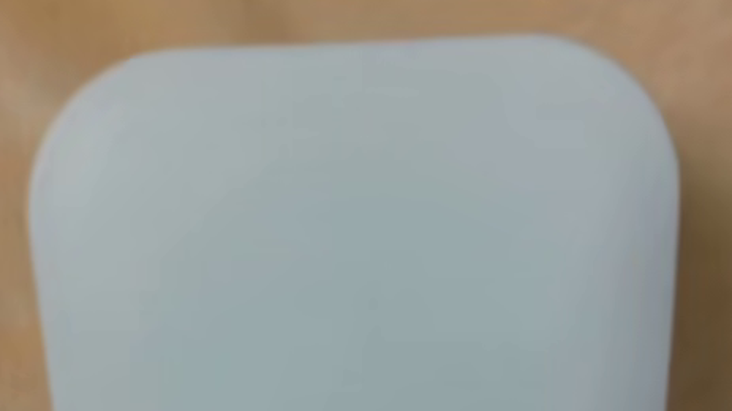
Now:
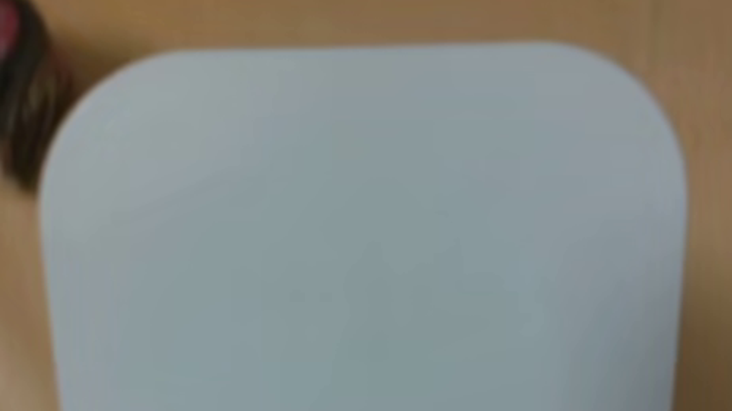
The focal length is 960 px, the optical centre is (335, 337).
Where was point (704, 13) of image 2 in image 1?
out of view
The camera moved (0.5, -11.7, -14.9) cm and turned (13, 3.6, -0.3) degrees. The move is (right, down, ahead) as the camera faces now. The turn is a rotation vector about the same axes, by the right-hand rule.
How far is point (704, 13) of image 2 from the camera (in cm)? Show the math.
Match in image 1: out of view, so can't triangulate
Depth by eye: about 33.5 cm
